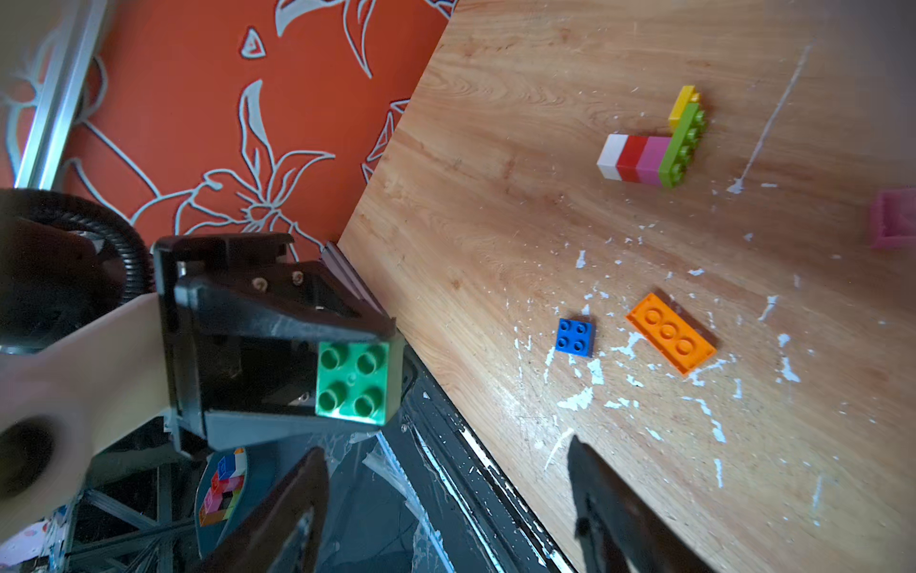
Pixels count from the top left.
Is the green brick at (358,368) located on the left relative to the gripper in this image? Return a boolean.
true
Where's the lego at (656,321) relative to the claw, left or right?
right
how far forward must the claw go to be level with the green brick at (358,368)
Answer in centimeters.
3 cm
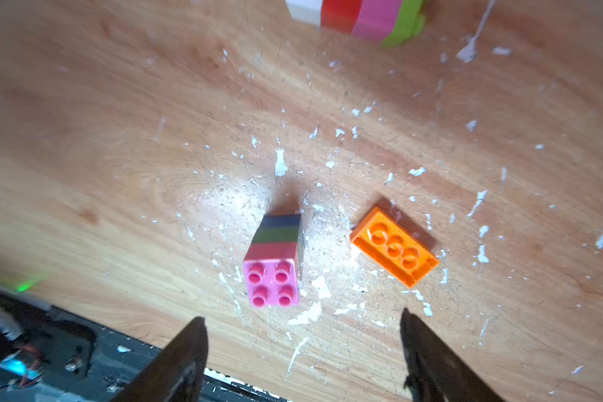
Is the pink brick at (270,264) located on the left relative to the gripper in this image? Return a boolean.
true
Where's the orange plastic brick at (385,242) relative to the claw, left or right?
right
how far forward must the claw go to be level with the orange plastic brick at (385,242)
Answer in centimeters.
9 cm
